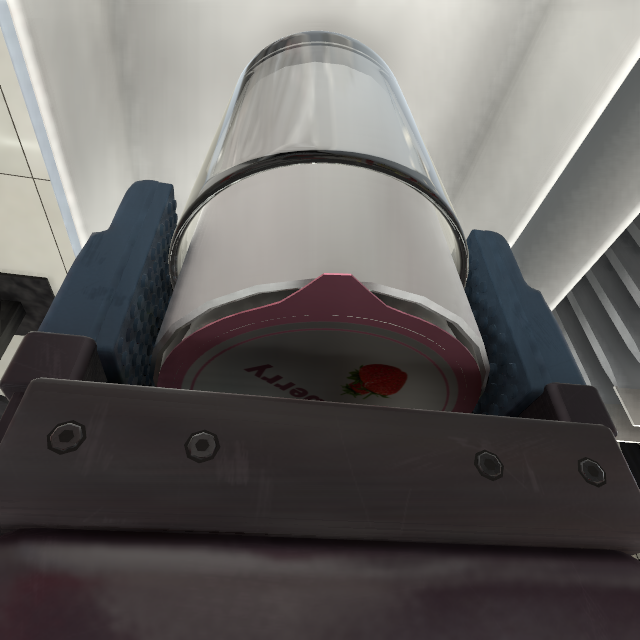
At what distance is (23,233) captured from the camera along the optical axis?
1250 mm

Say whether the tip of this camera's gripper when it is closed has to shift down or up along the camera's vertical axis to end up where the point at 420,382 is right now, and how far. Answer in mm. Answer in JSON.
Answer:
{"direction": "down", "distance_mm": 31}

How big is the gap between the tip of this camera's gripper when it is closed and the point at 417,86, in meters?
0.11

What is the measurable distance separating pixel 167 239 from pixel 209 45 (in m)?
0.11

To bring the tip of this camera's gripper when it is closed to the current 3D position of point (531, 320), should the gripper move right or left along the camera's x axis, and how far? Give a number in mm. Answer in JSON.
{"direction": "right", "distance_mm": 49}

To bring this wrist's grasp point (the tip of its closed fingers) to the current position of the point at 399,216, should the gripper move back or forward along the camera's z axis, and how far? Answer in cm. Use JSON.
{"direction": "back", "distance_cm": 4.1}

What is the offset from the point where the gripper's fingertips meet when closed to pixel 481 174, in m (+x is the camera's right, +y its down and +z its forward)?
(0.073, -0.047, 0.066)

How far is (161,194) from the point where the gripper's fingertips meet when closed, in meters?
0.05

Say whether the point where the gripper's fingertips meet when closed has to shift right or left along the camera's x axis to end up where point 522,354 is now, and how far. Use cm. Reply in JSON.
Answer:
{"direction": "right", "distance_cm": 4.4}

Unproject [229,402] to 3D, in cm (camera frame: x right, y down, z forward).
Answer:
(-1.4, 1.2, 6.6)

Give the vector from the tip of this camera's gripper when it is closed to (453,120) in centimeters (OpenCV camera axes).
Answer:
(6.1, -7.2, 6.7)

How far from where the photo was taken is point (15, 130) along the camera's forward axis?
102.0cm

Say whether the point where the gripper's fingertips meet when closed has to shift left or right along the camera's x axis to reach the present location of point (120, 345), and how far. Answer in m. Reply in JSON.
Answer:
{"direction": "left", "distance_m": 0.036}

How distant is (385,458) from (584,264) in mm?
163

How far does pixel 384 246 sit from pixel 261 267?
0.075ft

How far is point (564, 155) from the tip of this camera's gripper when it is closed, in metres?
0.09

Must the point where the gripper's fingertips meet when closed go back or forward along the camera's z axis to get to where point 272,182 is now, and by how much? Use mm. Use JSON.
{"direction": "back", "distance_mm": 37}

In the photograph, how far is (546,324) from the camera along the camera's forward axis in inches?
3.95

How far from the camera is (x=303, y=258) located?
0.244 ft

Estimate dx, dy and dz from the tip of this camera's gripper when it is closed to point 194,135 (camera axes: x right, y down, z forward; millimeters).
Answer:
(-57, -67, 72)
